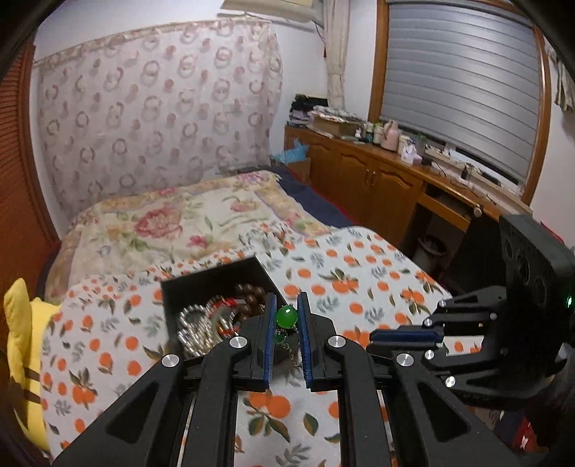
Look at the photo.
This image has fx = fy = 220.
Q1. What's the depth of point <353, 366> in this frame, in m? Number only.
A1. 0.066

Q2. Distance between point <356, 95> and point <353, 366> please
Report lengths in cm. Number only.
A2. 226.6

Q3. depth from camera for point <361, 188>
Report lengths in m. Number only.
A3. 1.552

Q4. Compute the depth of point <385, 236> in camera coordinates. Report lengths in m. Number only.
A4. 1.494

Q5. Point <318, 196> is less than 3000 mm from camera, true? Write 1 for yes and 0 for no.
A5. 1

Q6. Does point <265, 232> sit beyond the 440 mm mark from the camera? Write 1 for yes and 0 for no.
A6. 1

